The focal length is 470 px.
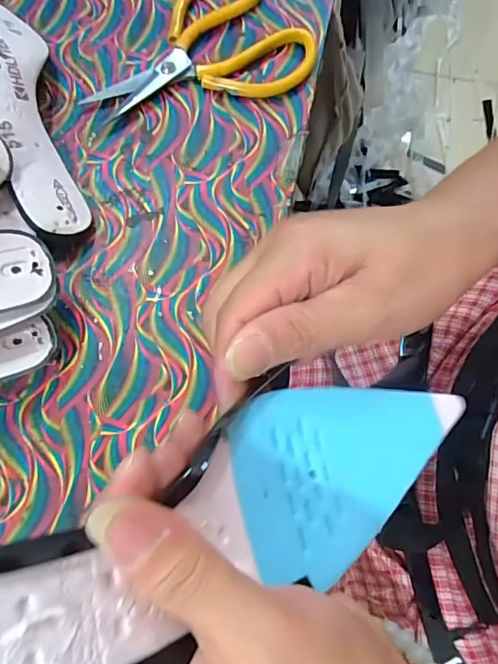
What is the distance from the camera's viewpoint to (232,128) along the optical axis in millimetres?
387

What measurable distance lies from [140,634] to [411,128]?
4.286 ft

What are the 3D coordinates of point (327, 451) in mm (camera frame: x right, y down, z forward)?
(32, 50, 195)

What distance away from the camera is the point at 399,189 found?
116.2cm

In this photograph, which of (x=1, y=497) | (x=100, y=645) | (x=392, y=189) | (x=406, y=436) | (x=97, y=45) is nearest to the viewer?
(x=100, y=645)

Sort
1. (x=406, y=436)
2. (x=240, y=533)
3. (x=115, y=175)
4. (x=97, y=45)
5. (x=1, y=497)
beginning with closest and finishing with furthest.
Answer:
(x=240, y=533) < (x=406, y=436) < (x=1, y=497) < (x=115, y=175) < (x=97, y=45)

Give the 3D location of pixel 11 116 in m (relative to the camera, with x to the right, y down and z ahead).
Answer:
(-0.175, -0.158, 0.341)

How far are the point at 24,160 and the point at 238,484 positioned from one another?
29.3cm

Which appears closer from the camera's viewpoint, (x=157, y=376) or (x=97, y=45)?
(x=157, y=376)

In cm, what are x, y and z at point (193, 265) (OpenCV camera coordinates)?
(-4.2, -4.9, 34.9)

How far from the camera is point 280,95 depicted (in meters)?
0.396

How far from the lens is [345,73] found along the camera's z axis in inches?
20.88

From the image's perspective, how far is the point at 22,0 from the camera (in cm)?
42.2

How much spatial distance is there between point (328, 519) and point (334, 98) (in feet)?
1.681

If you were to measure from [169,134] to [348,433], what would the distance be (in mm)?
295

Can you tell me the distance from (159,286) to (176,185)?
0.086 m

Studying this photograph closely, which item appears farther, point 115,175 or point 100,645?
point 115,175

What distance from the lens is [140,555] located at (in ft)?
0.416

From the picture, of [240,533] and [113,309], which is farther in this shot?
[113,309]

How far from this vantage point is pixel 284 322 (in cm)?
18.5

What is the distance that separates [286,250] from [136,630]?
139 millimetres

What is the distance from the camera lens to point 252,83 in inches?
15.66

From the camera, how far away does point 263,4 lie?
0.423 metres
